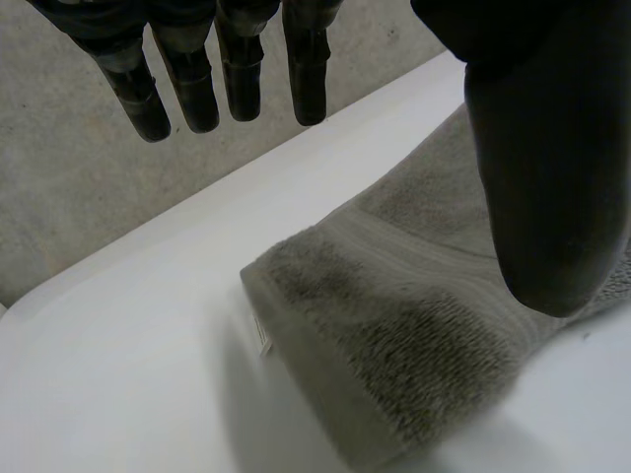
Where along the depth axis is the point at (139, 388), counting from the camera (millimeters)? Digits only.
310
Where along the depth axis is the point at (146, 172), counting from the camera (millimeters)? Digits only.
610
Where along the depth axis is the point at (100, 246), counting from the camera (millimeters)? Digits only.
612
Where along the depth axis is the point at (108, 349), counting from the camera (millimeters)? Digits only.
365
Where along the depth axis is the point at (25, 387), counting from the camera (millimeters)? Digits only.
364
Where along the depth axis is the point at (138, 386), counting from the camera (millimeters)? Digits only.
311
